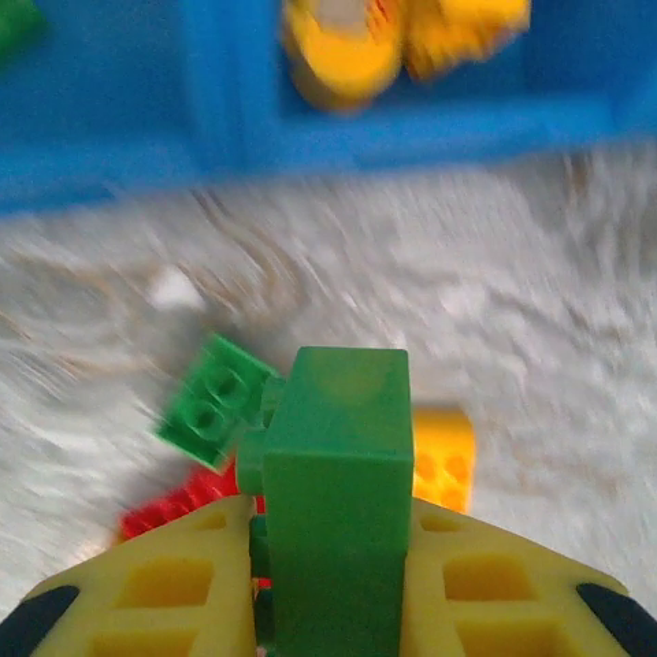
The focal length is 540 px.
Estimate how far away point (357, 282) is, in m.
0.25
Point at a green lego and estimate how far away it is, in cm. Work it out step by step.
Location: (331, 459)
Edges: (267, 502), (409, 502)
Apparent size = 409 − 267 = 142 px
Actual size ≈ 1.9 cm
Distance from the camera = focal length × actual size ÷ apparent size = 540 × 1.9 ÷ 142 = 7.2 cm
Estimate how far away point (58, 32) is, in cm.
21.3
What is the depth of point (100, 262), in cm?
22.7
